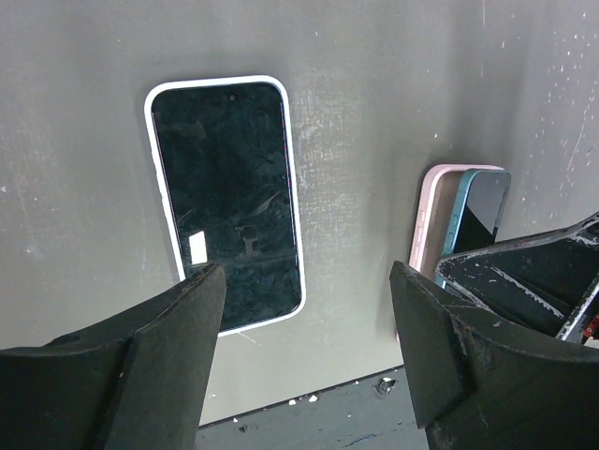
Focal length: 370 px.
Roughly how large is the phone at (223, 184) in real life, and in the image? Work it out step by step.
Physical size ≈ 15.0 cm
Opposite edges: (214, 80), (237, 332)
Size in the image = √((237 − 214)² + (332 − 80)²) = 253 px
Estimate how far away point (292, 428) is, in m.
0.29
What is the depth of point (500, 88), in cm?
26.4
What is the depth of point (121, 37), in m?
0.18
